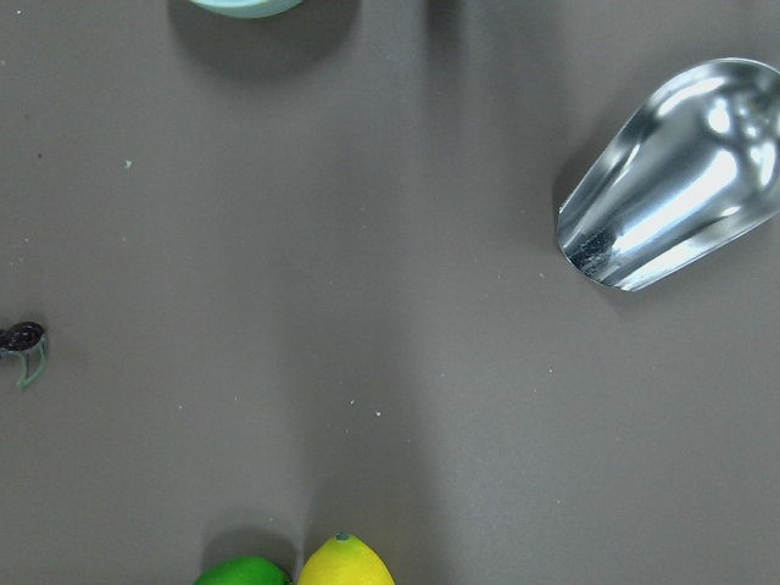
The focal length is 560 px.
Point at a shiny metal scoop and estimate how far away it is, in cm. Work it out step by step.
Location: (686, 179)
Endpoints: (641, 108), (718, 246)
Apparent size = √((718 - 641)² + (246 - 108)²) = 158 px
Physical size ≈ 9.4 cm
Depth = focal length × physical size / apparent size = 560 × 9.4 / 158 = 33.3 cm
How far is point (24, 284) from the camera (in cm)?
40.8
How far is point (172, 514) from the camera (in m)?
0.401
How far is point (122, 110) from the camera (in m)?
0.395
